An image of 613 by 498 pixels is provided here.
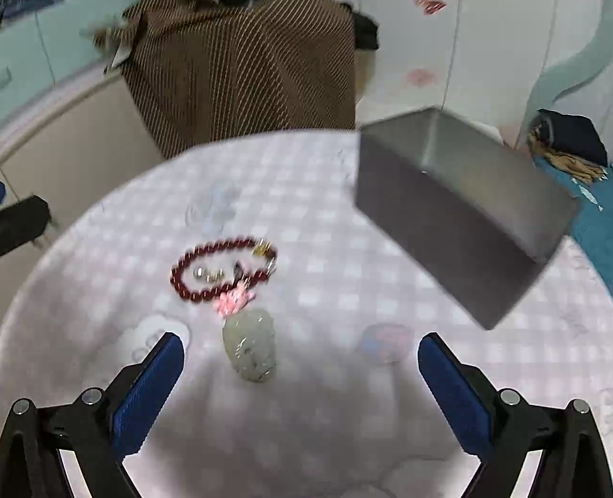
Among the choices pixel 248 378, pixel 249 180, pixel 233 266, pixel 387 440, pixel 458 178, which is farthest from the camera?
pixel 249 180

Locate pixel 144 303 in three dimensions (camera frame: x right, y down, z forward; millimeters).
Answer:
(-114, 38, 181)

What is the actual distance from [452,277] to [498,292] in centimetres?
3.4

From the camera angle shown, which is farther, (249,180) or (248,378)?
(249,180)

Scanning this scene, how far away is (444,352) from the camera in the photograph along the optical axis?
88 millimetres

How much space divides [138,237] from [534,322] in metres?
0.317

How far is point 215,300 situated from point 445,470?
16.9 centimetres

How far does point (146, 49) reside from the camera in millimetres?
554

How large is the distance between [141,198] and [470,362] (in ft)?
1.021

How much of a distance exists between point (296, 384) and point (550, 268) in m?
0.215

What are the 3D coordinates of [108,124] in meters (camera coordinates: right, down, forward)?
(-0.547, -0.349, 0.624)

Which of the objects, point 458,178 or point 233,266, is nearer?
point 233,266

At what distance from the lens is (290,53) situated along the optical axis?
21.41 inches

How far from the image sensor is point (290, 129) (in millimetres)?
602

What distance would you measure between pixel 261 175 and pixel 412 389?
21.8cm

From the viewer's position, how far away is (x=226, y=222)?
0.751ft

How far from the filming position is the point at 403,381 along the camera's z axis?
14.1 centimetres

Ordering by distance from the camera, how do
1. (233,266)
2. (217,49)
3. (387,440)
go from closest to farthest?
(387,440) < (233,266) < (217,49)

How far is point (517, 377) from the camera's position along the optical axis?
0.131 m

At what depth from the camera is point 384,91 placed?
1.143m

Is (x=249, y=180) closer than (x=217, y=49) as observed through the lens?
Yes

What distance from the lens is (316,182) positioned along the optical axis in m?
0.255

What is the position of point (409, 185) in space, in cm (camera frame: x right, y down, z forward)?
(6.1, -3.8, 16.5)
